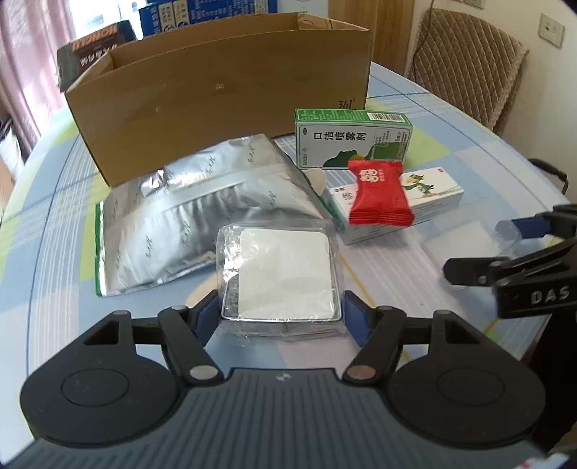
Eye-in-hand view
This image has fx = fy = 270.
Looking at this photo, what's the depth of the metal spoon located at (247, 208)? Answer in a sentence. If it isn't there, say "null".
null

